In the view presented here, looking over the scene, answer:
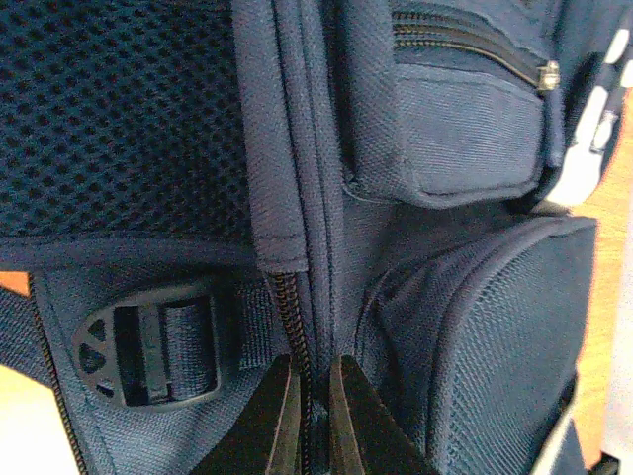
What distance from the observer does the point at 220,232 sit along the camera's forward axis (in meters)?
0.116

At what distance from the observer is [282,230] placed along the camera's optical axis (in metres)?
0.085

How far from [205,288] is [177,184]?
31mm

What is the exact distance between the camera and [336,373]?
81 millimetres

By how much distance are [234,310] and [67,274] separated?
4.9cm

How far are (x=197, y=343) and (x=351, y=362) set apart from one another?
1.89 inches

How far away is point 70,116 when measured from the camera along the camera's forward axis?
0.098m

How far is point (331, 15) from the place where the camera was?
0.338 feet

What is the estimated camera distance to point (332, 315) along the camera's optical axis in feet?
0.301

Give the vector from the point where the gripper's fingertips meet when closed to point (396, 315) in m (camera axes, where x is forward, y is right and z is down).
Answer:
(0.070, 0.035, -0.002)

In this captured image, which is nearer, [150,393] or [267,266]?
[267,266]

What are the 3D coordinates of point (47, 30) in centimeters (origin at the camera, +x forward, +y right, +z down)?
(9.5, -6.5, -5.2)

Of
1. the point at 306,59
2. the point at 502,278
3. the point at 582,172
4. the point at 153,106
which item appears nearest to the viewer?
the point at 306,59

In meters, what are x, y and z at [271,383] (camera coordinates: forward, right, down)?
(0.076, -0.008, 0.028)

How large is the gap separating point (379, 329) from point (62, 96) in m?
0.141

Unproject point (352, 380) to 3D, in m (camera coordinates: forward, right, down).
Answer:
(0.077, 0.008, 0.028)

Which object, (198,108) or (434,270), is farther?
(434,270)

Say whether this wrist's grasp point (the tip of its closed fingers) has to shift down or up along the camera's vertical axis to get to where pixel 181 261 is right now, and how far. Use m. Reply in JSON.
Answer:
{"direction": "up", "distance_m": 0.028}

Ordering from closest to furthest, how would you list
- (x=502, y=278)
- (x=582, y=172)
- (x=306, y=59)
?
(x=306, y=59) → (x=502, y=278) → (x=582, y=172)

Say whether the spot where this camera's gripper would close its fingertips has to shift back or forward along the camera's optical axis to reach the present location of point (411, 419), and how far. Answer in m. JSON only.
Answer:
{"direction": "forward", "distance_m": 0.051}

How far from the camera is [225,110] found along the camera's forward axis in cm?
11.3

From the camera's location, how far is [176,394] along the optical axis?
10.9cm

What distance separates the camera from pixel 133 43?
0.104 meters

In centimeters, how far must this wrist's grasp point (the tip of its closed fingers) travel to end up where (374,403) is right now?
3.0

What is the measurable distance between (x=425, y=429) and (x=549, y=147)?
0.543 feet

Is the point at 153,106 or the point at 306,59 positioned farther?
the point at 153,106
